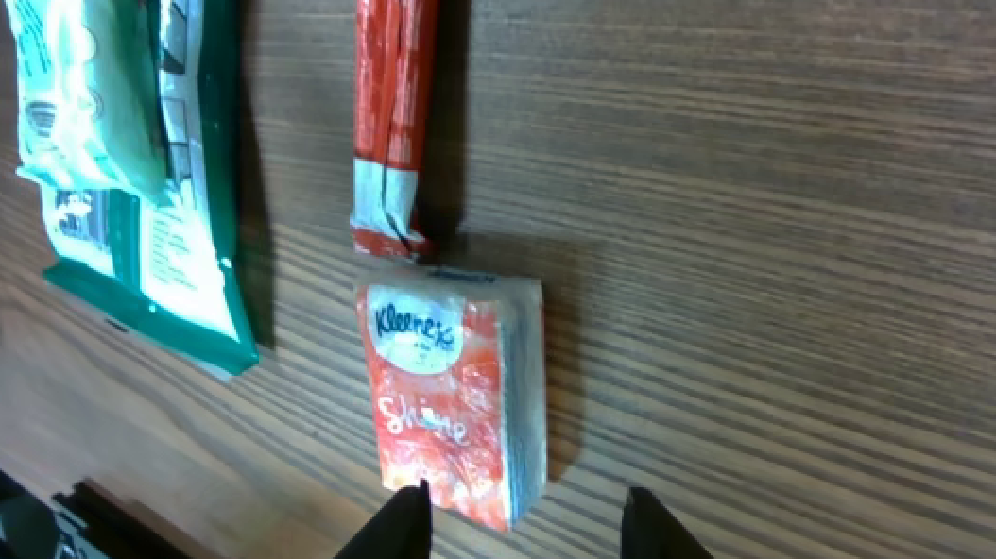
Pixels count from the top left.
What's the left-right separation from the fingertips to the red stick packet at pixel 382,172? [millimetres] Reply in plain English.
To line the gripper up with the red stick packet at pixel 382,172, it needs to move 42 mm to the left.
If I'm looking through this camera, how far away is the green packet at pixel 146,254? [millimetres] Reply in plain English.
Measured from the camera, the green packet at pixel 146,254 is 261 mm away.
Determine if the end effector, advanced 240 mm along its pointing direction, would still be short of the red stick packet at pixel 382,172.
No
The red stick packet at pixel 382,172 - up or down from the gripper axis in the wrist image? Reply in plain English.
For the fingers to point right at the red stick packet at pixel 382,172, the wrist-cam view says move up.
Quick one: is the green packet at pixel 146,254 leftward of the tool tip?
Yes
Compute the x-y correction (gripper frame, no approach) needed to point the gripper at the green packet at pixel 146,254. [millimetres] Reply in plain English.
In the tool frame, pointing the fingers straight at the green packet at pixel 146,254 calls for a shift of 164 mm to the left and 23 mm down.
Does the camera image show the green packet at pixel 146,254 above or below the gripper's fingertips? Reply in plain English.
The green packet at pixel 146,254 appears above the gripper's fingertips in the camera image.
